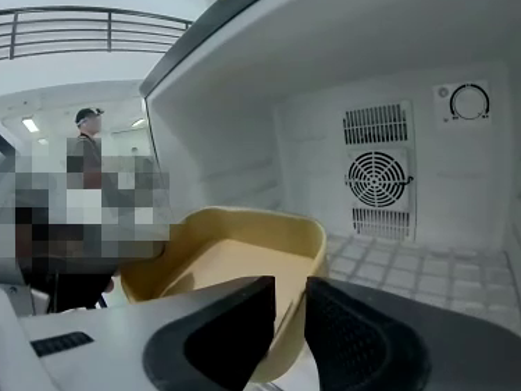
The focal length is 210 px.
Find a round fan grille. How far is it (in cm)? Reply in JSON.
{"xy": [375, 178], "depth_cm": 27.1}
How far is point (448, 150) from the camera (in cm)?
21.5
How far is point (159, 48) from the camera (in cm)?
311.2
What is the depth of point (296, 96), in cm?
32.4
